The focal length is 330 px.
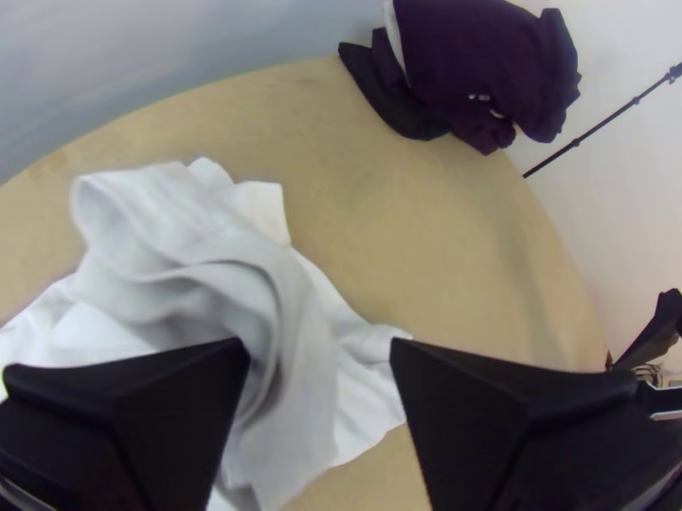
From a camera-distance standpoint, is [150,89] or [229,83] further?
[150,89]

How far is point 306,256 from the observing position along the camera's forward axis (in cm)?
27.7

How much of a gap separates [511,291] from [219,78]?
21.22 inches

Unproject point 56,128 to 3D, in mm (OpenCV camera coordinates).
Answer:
(-358, -167, 273)

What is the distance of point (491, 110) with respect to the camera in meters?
0.395

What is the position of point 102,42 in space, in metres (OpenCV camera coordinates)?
(-0.263, -0.247, 0.235)

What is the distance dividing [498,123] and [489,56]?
0.440 ft

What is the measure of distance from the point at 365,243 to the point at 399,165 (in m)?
0.125

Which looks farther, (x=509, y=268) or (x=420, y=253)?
(x=509, y=268)

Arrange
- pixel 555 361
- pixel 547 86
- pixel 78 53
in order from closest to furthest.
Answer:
1. pixel 78 53
2. pixel 547 86
3. pixel 555 361

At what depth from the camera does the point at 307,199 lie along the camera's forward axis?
0.299 meters

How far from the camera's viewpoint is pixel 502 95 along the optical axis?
334 mm

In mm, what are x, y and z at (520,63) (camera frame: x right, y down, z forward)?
(238, -249, 325)

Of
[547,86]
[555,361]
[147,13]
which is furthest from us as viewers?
[555,361]

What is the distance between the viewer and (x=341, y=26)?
0.516 meters

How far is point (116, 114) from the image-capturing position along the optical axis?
0.344 m

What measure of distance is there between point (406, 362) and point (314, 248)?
0.199m

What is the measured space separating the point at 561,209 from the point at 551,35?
0.984m

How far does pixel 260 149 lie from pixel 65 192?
18.7cm

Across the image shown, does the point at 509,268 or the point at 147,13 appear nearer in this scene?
the point at 147,13

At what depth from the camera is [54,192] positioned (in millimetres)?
191

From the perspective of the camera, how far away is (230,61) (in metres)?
0.429

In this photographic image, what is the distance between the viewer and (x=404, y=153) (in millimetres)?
389
